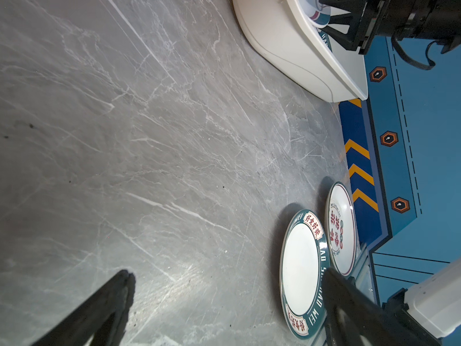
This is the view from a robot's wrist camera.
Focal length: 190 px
Before approaching the white plastic bin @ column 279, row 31, how far must I move horizontally and vertically to be lined up?
A) left: 7.3cm, then up: 12.6cm B) right: 7.3cm, then down: 12.6cm C) left: 7.3cm, then down: 12.6cm D) right: 7.3cm, then up: 12.6cm
D
How much approach distance remains between the fingertips and the white plastic bin?
A) 11.7cm B) 24.5cm
B
